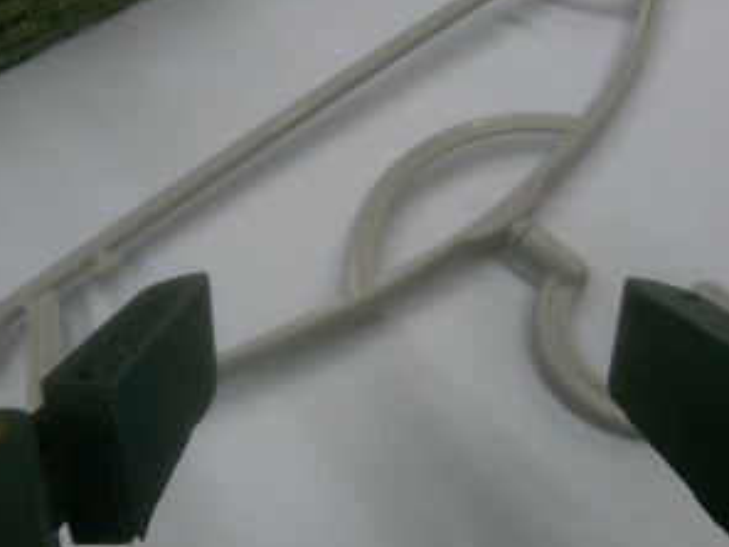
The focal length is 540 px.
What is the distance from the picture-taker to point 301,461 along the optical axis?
0.525 feet

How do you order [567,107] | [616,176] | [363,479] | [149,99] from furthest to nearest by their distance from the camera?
[149,99]
[567,107]
[616,176]
[363,479]

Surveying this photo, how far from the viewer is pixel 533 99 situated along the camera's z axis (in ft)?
0.770

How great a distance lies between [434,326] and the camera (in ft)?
0.588

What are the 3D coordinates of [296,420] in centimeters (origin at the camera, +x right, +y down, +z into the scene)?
(-2.1, 4.5, 16.7)

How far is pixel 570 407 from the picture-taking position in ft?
0.525

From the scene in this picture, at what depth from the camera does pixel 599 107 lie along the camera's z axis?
218mm

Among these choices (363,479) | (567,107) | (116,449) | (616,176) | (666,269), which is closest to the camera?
(116,449)

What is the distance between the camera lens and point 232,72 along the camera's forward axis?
0.885 feet

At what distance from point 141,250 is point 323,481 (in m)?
0.117

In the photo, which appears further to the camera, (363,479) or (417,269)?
(417,269)

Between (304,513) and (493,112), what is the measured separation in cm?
17.7

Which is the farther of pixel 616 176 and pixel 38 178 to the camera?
pixel 38 178

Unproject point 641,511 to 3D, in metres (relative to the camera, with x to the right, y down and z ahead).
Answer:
(0.074, 0.063, 0.143)

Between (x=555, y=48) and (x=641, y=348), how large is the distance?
20.7 cm

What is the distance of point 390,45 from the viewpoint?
10.04 inches

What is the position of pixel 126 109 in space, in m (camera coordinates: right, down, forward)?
(-0.117, -0.081, 0.262)

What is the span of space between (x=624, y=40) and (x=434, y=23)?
0.090 m

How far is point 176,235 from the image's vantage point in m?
0.214

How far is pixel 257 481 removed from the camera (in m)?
0.158

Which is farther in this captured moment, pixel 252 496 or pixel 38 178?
pixel 38 178

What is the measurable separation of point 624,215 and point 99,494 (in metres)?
0.189

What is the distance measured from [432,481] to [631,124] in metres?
0.166
